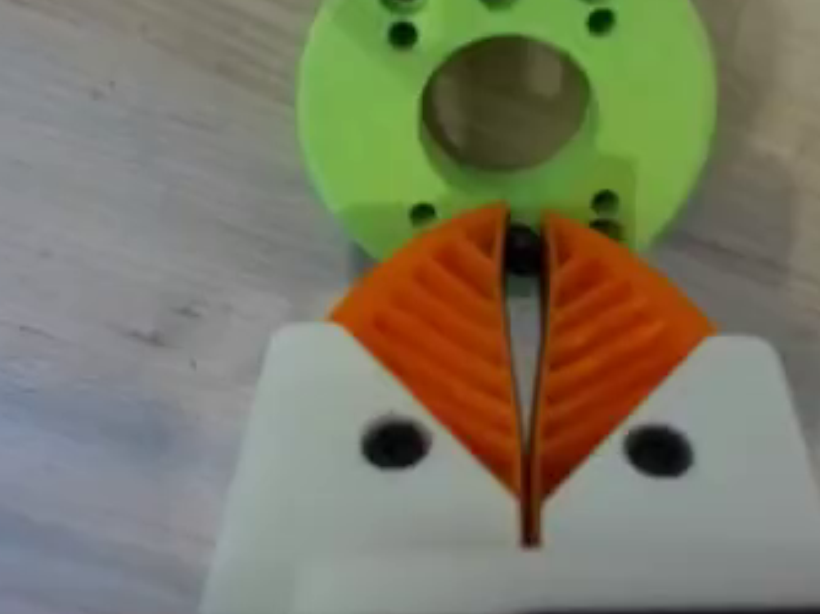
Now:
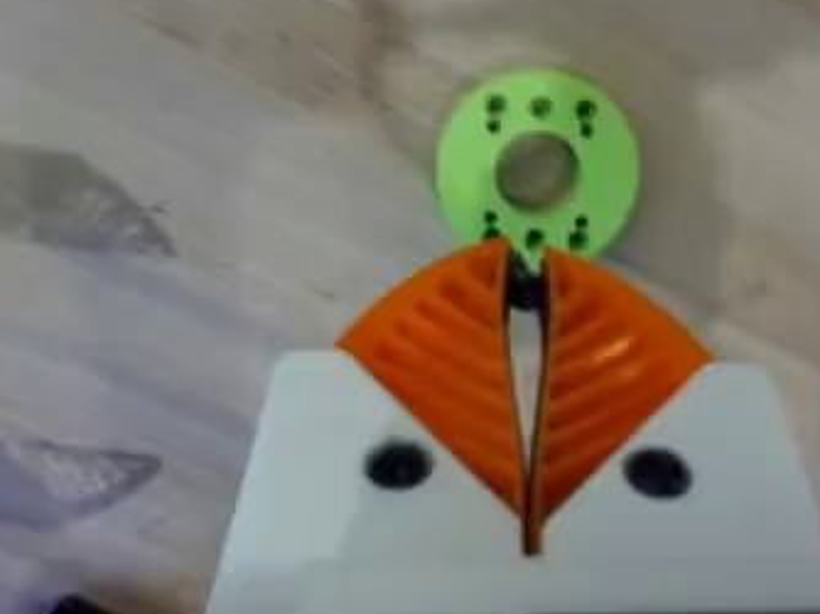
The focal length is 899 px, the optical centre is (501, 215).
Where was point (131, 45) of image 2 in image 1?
out of view
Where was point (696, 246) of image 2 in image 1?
[818, 210]
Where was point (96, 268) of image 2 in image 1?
out of view
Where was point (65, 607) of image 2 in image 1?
out of view
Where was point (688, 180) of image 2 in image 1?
[807, 90]
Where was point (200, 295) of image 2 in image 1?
out of view
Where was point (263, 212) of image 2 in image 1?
out of view
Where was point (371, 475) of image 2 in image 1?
on the gripper
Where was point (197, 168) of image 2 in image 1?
out of view
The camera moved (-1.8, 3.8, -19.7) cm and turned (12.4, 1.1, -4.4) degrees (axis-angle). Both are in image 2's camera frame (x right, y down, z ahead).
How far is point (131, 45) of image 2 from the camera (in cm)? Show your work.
Same point in image 1: out of view, so can't triangulate
Estimated depth: about 38.4 cm
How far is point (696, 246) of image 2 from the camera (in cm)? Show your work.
Same point in image 1: (818, 210)
Lens distortion: small
Corrected for the turn = (818, 210) rotated by (-12.4, -1.1, 4.4) degrees = (798, 431)
Shift in y = 431 - 246 = 185 px
Pixels from centre = 431 - 215 = 216 px
Depth = (focal length * move down - pixels from centre * move ahead) / shift = (899 * 3.8 - 216 * (-19.7)) / 185 = (3416.2 - (-4255.2)) / 185 = 7671.4 / 185 = 41.5 cm
